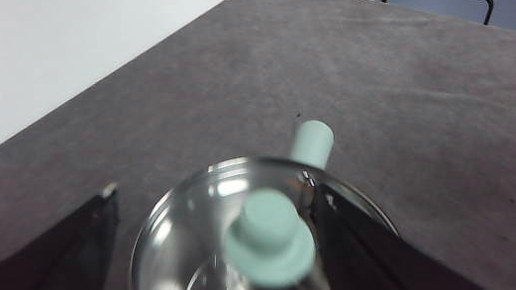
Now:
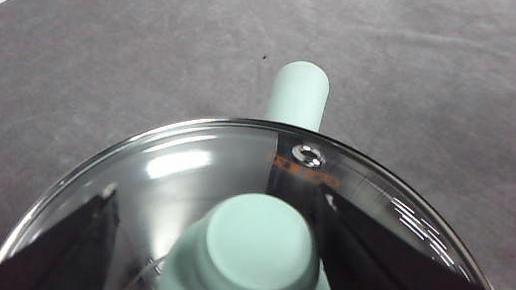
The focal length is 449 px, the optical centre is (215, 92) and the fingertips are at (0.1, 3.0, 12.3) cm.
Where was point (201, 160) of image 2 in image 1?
[246, 185]
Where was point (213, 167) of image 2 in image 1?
[253, 187]
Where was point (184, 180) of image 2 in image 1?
[236, 196]
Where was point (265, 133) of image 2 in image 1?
[283, 166]
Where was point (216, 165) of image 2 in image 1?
[255, 186]
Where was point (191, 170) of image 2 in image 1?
[240, 191]
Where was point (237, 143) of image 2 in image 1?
[267, 173]
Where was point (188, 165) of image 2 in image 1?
[238, 188]
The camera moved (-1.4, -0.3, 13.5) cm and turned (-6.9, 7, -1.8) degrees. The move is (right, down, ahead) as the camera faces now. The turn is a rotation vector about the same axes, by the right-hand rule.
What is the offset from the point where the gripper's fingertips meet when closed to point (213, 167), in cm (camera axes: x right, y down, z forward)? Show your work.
Same point in image 1: (253, 187)
Lens distortion: small
Without the rotation = (253, 187) rotated by (6.9, -7, 1.8) degrees = (196, 132)
Disparity in y = 132 - 167 = -35 px
Pixels from centre = 132 - 92 = 40 px
Depth = (focal length · move down - pixels from centre · move ahead) / disparity = (449 · (-0.3) - 40 · 13.5) / (-35) = (-134.7 - 540) / (-35) = -674.7 / (-35) = 19.3 cm
Right of the camera = (x - centre x) · depth / focal length = (213 - 215) · 19.3 / 449 = -0.1 cm
Down from the camera = (y - centre y) · depth / focal length = (167 - 92) · 19.3 / 449 = 3.2 cm
From the fingertips = (right, down, depth) - fingertips = (-0.1, 3.2, 19.3) - (0.1, 3.0, 12.3) = (-0.2, 0.2, 7.0) cm
If I closed now, would that point be between the fingertips? no
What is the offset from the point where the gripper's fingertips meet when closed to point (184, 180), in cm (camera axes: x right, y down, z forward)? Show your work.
Same point in image 1: (236, 196)
Lens distortion: small
Without the rotation = (236, 196) rotated by (6.9, -7, 1.8) degrees = (179, 140)
Disparity in y = 140 - 180 = -40 px
Pixels from centre = 140 - 92 = 48 px
Depth = (focal length · move down - pixels from centre · move ahead) / disparity = (449 · (-0.3) - 48 · 13.5) / (-40) = (-134.7 - 648) / (-40) = -782.7 / (-40) = 19.6 cm
Right of the camera = (x - centre x) · depth / focal length = (184 - 215) · 19.6 / 449 = -1.4 cm
Down from the camera = (y - centre y) · depth / focal length = (180 - 92) · 19.6 / 449 = 3.8 cm
From the fingertips = (right, down, depth) - fingertips = (-1.4, 3.8, 19.6) - (0.1, 3.0, 12.3) = (-1.5, 0.8, 7.3) cm
If I closed now, would that point be between the fingertips? no
